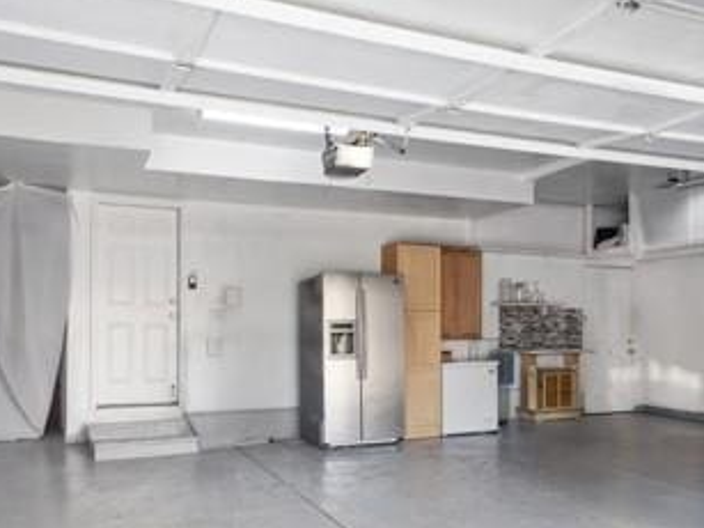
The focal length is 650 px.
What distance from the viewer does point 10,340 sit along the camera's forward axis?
605 centimetres

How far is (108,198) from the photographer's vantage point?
6585 mm

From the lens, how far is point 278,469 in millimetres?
5398

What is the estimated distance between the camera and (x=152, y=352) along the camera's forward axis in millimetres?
6651

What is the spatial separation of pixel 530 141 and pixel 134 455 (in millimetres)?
4221

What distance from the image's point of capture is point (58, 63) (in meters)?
3.05

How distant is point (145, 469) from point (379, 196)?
3.32 metres

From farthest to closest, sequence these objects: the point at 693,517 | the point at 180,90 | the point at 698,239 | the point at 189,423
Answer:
the point at 698,239 → the point at 189,423 → the point at 693,517 → the point at 180,90

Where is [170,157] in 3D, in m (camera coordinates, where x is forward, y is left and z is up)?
(5.53, 1.51, 0.86)

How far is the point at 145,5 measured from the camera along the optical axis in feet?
8.11

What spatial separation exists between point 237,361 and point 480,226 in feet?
11.3

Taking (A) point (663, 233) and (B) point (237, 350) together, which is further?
(A) point (663, 233)

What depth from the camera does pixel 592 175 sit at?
679cm

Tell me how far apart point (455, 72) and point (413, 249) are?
415 centimetres

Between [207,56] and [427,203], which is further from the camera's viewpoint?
[427,203]

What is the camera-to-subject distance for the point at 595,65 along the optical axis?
2979mm

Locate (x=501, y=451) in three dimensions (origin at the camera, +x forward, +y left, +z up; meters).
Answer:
(6.22, -1.46, -1.84)

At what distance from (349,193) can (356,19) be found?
3925 mm

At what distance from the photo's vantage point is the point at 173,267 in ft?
22.3

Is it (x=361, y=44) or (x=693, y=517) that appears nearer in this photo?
(x=361, y=44)

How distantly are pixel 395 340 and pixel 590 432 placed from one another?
262 centimetres

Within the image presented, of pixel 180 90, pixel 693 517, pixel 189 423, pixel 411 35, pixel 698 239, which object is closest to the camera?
pixel 411 35

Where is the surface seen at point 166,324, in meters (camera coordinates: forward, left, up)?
(6.72, 1.93, -0.65)
